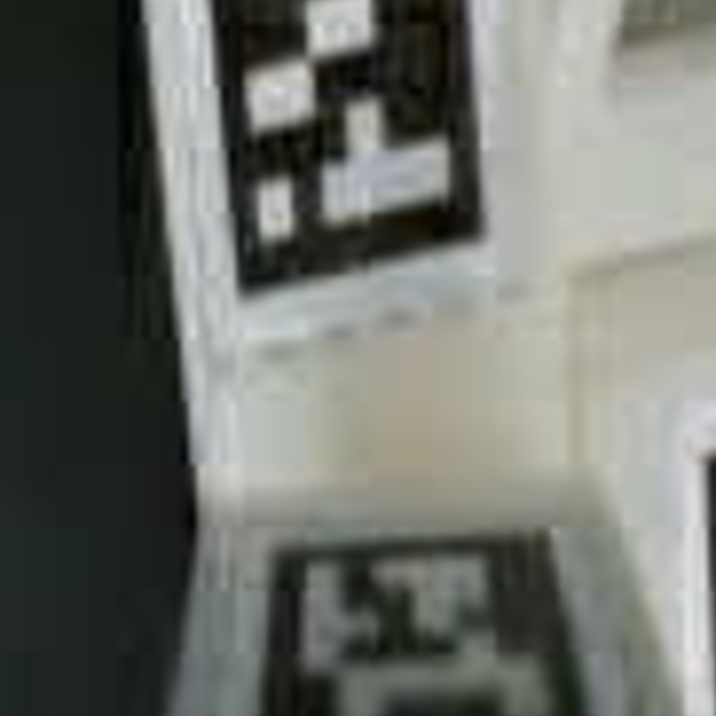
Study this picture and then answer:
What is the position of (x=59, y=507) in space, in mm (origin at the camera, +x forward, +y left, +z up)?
(212, 51, -14)

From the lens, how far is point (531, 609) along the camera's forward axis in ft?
0.250

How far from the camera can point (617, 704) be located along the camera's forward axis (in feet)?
0.227

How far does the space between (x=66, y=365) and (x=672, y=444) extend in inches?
5.08

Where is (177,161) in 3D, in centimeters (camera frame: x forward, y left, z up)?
(9.8, 1.4, 0.9)

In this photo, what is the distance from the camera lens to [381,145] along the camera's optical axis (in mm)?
98

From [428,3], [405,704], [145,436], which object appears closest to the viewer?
[405,704]

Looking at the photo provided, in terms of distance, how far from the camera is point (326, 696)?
71 mm

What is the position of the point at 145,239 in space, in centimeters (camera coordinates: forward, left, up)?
(20.4, 3.5, 1.1)

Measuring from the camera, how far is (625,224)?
0.353 ft

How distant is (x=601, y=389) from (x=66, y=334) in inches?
4.92

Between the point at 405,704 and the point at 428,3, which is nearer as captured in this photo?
the point at 405,704

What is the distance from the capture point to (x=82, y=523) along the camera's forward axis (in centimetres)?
21.3

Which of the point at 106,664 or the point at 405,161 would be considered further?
the point at 106,664

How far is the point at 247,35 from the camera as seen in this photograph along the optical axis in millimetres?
96

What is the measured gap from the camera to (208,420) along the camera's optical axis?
102mm

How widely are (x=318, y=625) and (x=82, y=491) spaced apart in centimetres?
14.4

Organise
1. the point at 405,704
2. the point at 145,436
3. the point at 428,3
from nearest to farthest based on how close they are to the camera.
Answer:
1. the point at 405,704
2. the point at 428,3
3. the point at 145,436

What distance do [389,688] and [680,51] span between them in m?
0.053

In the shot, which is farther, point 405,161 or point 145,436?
point 145,436

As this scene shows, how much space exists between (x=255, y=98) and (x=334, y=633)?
3.1 centimetres

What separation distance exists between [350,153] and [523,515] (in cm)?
2.3

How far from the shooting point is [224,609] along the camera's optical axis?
0.077m
